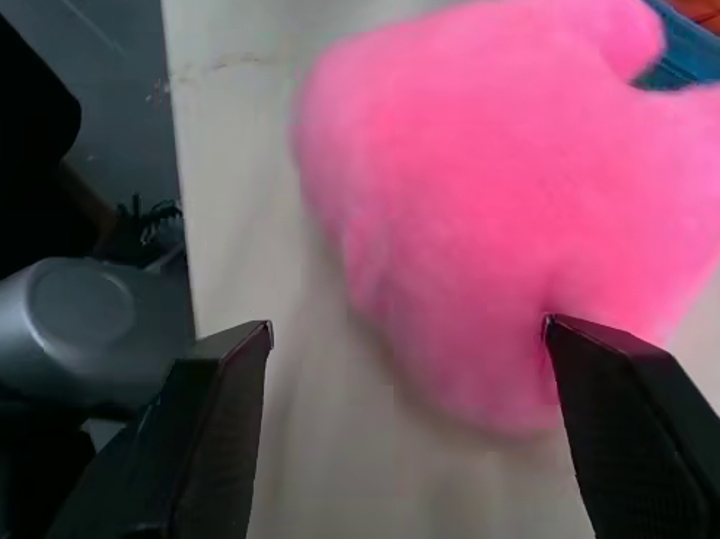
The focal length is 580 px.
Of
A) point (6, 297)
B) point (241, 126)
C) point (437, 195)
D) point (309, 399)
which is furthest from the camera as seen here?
point (6, 297)

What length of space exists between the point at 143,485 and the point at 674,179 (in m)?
0.096

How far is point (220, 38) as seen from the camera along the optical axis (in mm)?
213

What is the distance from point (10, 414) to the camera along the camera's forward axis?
309 mm

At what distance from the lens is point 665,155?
101 mm

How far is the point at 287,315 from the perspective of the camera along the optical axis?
0.497 feet

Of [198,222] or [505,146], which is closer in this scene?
[505,146]

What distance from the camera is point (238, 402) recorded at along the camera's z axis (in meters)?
0.083

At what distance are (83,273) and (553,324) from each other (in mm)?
304

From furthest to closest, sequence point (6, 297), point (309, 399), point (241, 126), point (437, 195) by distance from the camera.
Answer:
1. point (6, 297)
2. point (241, 126)
3. point (309, 399)
4. point (437, 195)

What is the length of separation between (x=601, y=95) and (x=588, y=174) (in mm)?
18

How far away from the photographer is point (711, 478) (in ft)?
0.190

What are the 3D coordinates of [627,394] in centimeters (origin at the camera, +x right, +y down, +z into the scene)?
(3.4, 1.6, 7.0)

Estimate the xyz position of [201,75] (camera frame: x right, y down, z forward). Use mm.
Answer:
(-55, -68, 206)

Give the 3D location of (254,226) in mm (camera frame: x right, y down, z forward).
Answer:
(-31, -12, 169)

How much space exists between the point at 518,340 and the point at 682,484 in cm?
4.1

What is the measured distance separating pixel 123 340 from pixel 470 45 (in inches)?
10.81

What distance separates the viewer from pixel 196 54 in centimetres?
21.2

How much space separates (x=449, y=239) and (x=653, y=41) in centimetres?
7.3

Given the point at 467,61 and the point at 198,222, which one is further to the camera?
the point at 198,222

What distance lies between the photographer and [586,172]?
100 millimetres

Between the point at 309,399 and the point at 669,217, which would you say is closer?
the point at 669,217

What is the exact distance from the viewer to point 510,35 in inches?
4.39
